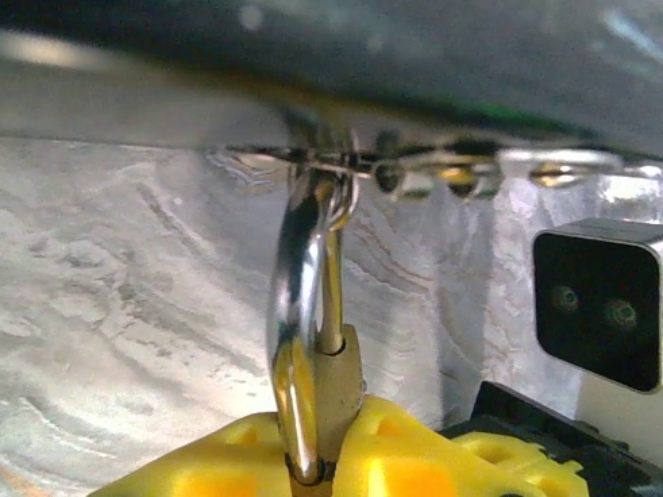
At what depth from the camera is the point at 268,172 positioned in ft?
0.406

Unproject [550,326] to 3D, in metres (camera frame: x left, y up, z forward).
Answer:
(-0.068, -0.024, 0.169)

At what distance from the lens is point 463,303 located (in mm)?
192

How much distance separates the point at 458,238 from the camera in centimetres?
18.4

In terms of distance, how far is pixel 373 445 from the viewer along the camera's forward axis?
77 mm

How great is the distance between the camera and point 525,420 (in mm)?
174

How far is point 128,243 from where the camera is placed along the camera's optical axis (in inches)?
4.03

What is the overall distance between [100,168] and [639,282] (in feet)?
0.436

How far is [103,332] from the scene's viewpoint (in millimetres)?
101

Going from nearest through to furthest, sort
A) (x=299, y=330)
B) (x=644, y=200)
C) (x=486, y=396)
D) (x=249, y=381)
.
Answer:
1. (x=299, y=330)
2. (x=249, y=381)
3. (x=486, y=396)
4. (x=644, y=200)

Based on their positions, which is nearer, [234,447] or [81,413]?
[234,447]

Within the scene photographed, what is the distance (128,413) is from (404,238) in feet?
0.304

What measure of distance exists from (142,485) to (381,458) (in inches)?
1.24

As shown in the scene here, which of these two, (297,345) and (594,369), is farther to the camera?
(594,369)

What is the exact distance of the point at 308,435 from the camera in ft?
0.247

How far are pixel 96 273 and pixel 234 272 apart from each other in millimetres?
32

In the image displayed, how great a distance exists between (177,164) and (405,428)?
6.7 centimetres

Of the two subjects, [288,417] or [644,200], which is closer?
[288,417]

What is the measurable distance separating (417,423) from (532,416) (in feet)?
0.350

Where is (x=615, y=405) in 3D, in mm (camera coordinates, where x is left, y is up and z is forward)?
(-85, -47, 164)

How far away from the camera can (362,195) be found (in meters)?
0.147

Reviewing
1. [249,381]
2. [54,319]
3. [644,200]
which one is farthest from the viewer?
[644,200]

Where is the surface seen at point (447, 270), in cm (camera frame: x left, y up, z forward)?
(-3.9, -0.7, 18.2)
